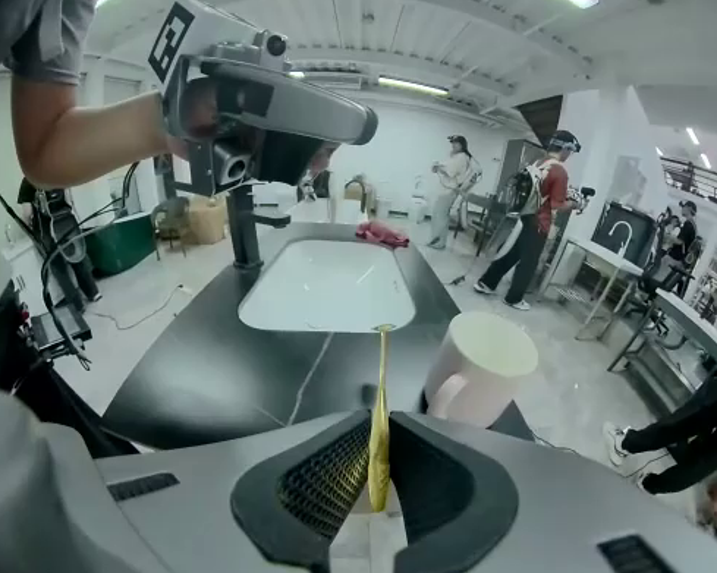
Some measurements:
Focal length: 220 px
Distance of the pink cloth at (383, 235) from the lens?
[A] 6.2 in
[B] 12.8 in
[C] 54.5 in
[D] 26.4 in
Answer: [D] 26.4 in
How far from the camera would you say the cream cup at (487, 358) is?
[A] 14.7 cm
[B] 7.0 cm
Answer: [A] 14.7 cm
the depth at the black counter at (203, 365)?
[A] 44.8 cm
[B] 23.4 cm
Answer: [B] 23.4 cm
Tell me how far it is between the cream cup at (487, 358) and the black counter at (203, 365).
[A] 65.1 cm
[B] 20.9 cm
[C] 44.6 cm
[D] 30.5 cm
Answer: [D] 30.5 cm
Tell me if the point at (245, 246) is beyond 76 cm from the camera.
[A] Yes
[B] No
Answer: [B] No
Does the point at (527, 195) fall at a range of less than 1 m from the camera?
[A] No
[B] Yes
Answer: [A] No
